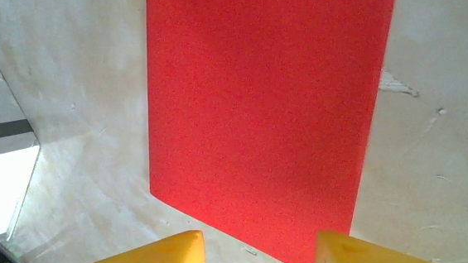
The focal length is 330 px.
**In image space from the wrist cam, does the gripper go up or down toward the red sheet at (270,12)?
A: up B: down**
A

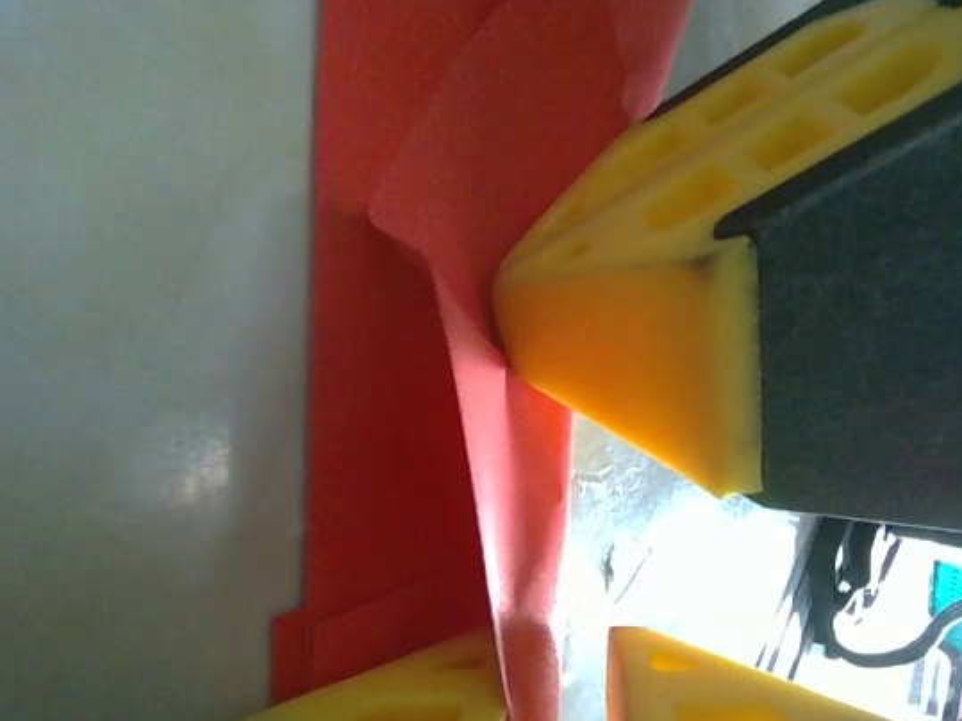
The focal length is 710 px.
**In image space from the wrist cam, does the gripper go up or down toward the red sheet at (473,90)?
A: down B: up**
B

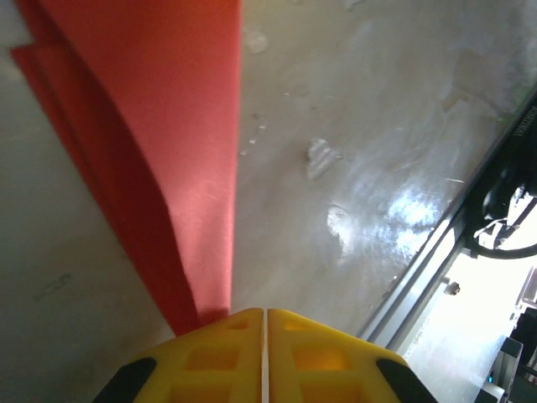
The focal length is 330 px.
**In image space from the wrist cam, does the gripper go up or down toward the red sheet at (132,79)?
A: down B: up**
B

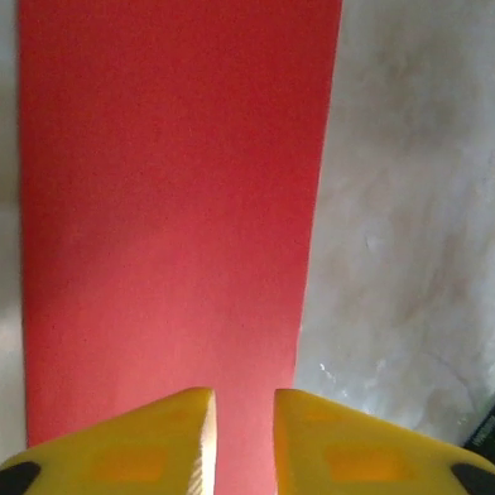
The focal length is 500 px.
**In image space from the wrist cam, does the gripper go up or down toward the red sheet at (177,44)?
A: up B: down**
A

